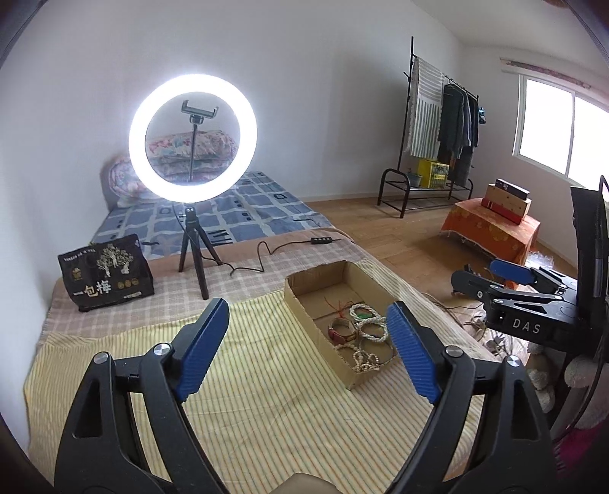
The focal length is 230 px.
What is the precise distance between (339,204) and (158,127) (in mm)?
1583

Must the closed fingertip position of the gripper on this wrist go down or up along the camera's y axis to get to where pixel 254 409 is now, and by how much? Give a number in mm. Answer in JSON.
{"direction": "down", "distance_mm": 217}

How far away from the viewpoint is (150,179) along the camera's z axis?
0.371 metres

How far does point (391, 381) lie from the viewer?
326 millimetres

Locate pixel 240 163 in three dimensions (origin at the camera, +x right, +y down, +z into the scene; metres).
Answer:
(-0.130, -0.153, 0.440)

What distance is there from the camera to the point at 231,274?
564 mm

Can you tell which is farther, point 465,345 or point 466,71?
point 466,71

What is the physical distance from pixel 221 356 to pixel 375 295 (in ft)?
1.083

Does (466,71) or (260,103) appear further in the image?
(466,71)

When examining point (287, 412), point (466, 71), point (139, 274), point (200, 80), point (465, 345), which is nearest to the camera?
point (287, 412)

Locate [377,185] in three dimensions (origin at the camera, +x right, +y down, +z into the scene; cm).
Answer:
(74.8, -57.0, 231.8)

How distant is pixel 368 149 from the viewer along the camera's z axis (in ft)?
6.778

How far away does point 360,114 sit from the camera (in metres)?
1.848

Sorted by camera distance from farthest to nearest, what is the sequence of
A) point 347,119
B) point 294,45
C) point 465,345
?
point 347,119 > point 294,45 > point 465,345

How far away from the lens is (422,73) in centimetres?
145.2

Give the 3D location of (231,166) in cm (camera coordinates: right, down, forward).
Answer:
(-14.7, -14.6, 43.6)

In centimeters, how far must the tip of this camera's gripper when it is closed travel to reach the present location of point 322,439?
27.1

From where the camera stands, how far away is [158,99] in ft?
0.971

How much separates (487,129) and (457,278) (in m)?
3.414

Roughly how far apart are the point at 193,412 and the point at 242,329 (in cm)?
19.4

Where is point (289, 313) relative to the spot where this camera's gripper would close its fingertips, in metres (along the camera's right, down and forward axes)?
(-0.032, 0.116, 0.333)

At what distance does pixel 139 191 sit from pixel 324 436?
121.1 centimetres

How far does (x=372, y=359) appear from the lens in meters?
0.364

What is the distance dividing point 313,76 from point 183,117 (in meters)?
1.026

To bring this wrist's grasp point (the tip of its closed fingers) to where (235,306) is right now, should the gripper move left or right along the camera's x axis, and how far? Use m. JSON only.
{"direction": "left", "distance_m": 0.145}

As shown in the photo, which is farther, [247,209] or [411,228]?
[411,228]

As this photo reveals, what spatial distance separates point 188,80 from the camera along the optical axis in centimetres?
30.2
